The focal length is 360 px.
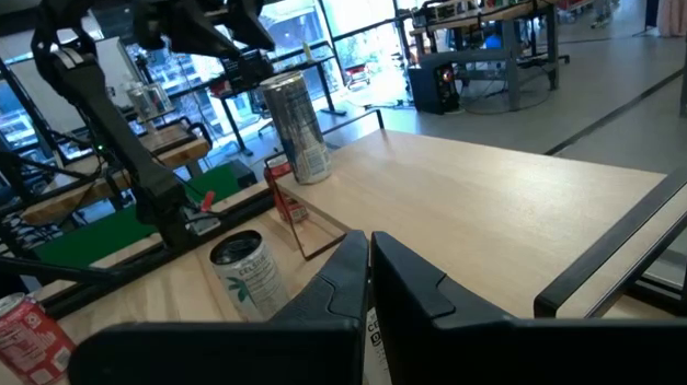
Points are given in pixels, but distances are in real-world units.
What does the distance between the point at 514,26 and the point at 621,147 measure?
151.6 cm

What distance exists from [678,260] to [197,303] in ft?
1.843

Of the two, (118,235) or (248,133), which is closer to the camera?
(118,235)

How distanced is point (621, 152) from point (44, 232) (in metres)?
2.941

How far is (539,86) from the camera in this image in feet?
11.258

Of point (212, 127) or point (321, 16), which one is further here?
point (321, 16)

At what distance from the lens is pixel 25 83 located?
95.35 inches

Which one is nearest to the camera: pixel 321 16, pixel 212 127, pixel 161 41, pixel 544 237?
pixel 544 237

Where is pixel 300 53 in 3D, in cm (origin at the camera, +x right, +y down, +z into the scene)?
(-51.9, -169.5, 427.5)

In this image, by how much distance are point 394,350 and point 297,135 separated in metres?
0.367

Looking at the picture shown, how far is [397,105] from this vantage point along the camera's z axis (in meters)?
4.087

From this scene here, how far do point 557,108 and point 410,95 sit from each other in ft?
5.240

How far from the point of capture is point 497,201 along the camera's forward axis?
28.0cm

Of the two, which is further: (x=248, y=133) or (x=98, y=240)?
(x=248, y=133)

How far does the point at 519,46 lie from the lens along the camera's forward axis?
337.3 cm

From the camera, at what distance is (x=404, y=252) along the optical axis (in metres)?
0.088

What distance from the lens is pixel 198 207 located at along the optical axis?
0.749 meters

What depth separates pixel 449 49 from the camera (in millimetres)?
3602

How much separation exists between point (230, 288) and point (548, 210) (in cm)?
27.9

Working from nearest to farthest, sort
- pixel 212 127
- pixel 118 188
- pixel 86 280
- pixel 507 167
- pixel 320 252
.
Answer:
pixel 507 167 → pixel 320 252 → pixel 86 280 → pixel 118 188 → pixel 212 127

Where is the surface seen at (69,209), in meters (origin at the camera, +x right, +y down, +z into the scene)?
(-0.996, 0.062, 1.270)

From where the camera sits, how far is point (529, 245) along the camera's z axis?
23.1 centimetres

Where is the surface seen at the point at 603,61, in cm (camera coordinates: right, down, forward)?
(265.3, -133.8, 359.3)
